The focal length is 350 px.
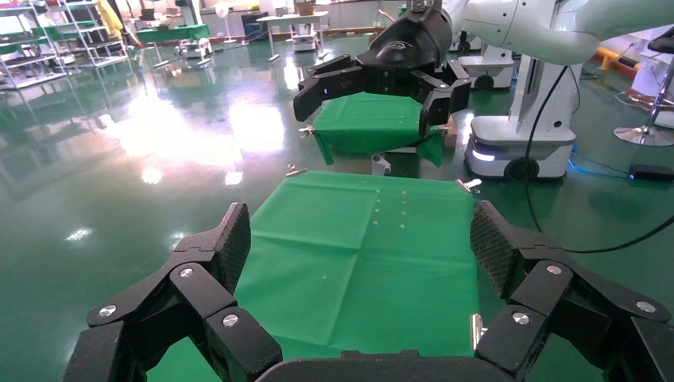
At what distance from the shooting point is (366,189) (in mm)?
1039

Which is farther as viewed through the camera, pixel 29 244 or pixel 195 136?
pixel 195 136

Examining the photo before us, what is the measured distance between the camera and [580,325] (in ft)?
0.326

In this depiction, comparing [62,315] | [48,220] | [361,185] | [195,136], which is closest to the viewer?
[361,185]

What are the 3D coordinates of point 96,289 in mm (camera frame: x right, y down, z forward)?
(-1116, 435, 1584)

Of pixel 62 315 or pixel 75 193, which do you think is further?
pixel 75 193

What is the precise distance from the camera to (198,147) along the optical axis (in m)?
2.811

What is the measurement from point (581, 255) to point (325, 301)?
1.382 metres

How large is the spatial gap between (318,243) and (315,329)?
238 mm

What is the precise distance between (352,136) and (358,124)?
6.4 centimetres

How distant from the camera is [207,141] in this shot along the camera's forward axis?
2.903m

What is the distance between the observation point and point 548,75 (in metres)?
1.876

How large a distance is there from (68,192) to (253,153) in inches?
48.91

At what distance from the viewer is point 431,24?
325mm

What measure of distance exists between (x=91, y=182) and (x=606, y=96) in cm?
456.0

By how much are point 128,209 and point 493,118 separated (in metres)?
2.455

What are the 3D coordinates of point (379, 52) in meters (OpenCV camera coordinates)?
(0.037, -0.126, 0.307)

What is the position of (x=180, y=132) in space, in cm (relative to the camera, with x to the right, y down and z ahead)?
(-139.5, -55.7, 306.0)

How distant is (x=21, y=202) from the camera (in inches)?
85.95

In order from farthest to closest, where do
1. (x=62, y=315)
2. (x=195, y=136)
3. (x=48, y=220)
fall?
(x=195, y=136) → (x=48, y=220) → (x=62, y=315)

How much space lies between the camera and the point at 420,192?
1026 millimetres

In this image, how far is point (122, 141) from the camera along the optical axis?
2.936m

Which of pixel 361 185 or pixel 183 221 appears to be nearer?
pixel 361 185
